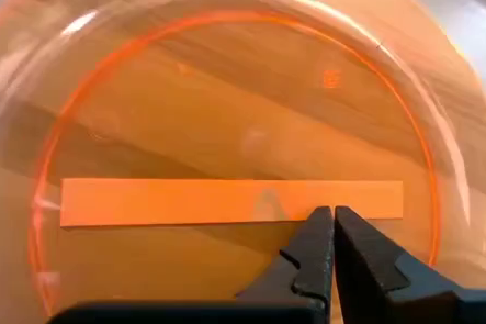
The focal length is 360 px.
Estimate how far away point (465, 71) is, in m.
0.123
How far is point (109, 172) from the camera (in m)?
0.085
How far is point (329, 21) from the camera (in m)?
0.109
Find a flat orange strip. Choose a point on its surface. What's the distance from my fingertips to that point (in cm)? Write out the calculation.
Where the fingertips would meet: at (329, 224), depth ≈ 10.9 cm
Flat orange strip: at (157, 202), depth ≈ 8.9 cm
Forward = object depth - fingertip depth = 8.9 - 10.9 = -2.0 cm
Right of the fingertips ≈ -4.5 cm
Down from the fingertips ≈ -0.9 cm
Distance = √(forward² + right² + down²) = √((-2.0)² + (-4.5)² + (-0.9)²) = 5.0 cm
